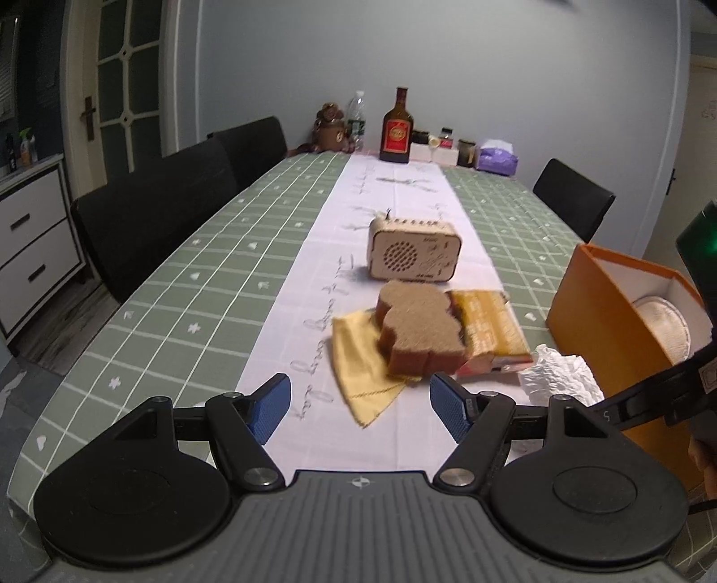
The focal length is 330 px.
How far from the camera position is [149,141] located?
120.3 centimetres

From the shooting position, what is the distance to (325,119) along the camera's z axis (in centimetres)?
98.9

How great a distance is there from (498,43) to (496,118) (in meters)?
0.295

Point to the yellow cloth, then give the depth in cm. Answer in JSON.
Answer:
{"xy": [363, 372], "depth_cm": 28.9}

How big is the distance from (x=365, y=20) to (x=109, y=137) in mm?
1331

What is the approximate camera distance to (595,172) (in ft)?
3.456

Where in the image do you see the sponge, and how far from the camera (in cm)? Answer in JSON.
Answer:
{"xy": [417, 332], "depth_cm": 29.5}

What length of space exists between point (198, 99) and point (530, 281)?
1285 mm

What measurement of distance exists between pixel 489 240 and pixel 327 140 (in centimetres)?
70.2

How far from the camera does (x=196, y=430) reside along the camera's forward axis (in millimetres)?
86

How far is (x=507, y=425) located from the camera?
0.081 metres

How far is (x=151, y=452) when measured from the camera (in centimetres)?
6.0

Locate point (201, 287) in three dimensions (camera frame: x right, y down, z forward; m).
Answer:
(-0.195, -0.015, 0.382)

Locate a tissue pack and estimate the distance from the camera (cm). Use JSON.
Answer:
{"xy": [498, 157], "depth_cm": 101.5}

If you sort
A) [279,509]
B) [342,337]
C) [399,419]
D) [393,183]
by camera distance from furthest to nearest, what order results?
1. [393,183]
2. [342,337]
3. [399,419]
4. [279,509]

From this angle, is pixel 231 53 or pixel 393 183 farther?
pixel 231 53

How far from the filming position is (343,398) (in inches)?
10.76

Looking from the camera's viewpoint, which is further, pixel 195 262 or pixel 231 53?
pixel 231 53

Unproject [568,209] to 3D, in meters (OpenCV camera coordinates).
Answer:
(0.580, -0.251, 0.780)

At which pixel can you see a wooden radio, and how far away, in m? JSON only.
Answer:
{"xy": [412, 254], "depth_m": 0.404}

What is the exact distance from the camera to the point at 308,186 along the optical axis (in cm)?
71.6
